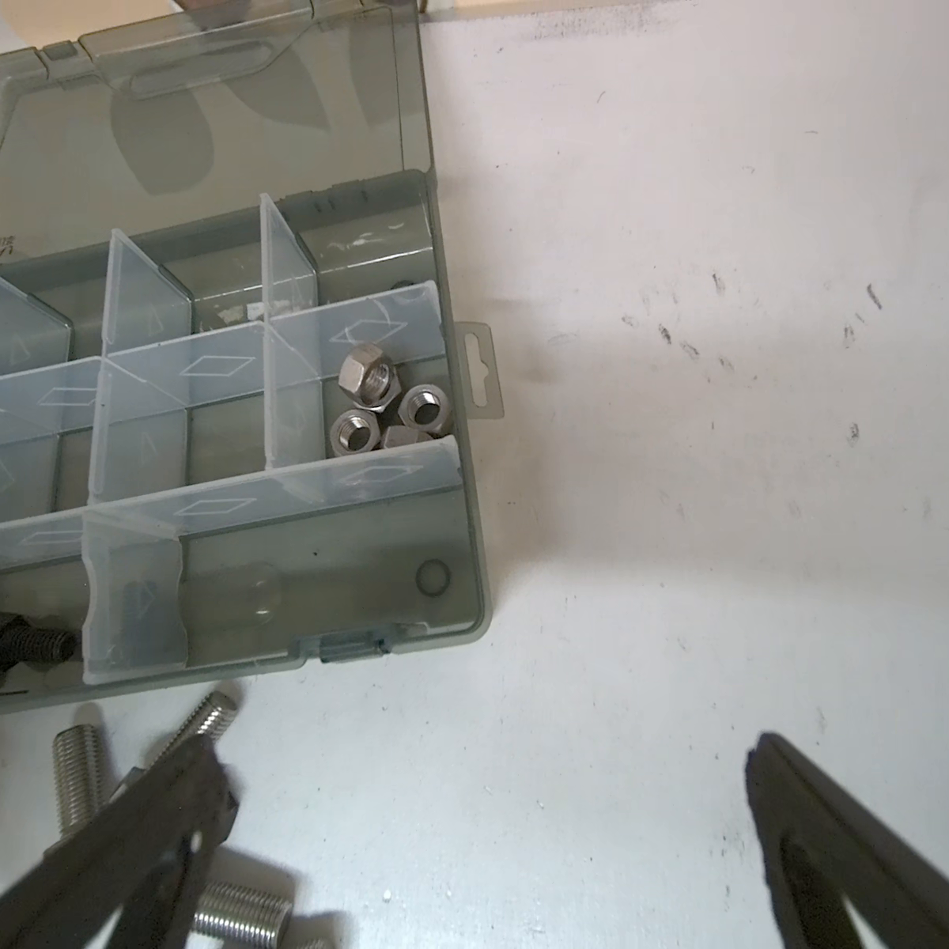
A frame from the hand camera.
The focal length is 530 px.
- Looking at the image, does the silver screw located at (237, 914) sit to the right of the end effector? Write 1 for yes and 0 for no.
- 0
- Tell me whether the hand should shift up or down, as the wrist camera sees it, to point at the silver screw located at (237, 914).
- down
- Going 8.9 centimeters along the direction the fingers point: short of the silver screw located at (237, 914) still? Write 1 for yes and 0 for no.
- 0
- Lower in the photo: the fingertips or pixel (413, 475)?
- the fingertips
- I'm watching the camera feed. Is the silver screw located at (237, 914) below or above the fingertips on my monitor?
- below
